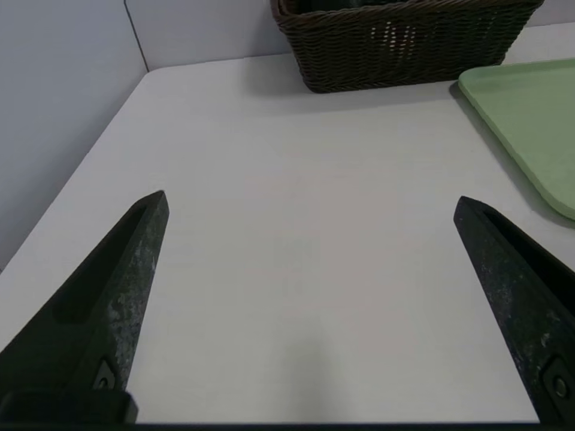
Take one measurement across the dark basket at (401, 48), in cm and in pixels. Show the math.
True span ≈ 24.8 cm
Edges: (290, 46), (510, 46)
Span in the image = 510 − 290 = 220 px
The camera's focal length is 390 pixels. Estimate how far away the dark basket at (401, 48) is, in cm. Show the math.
Distance = focal length × true span ÷ span in the image = 390 × 24.8 ÷ 220 = 44.0 cm
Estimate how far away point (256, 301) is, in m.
0.254
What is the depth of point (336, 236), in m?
0.291
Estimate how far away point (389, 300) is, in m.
0.242
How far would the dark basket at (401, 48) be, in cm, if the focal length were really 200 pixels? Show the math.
Distance = focal length × true span ÷ span in the image = 200 × 24.8 ÷ 220 = 22.5 cm
